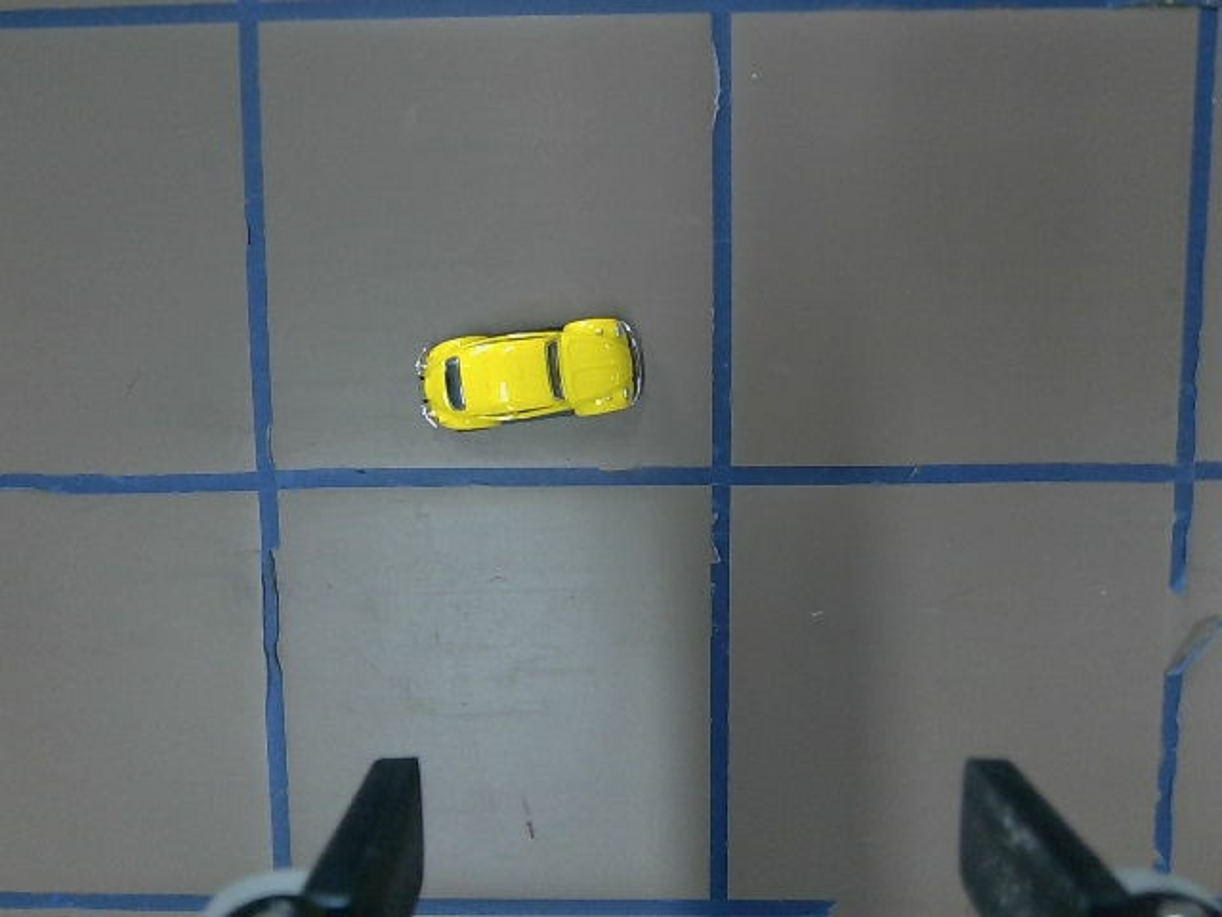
The maximum extent of the car at pixel x=583, y=371 is roughly 0.111 metres.
Side to side, the width of the car at pixel x=583, y=371 is about 0.041 metres.
The range from the camera to the car at pixel x=583, y=371 is 0.433 metres.
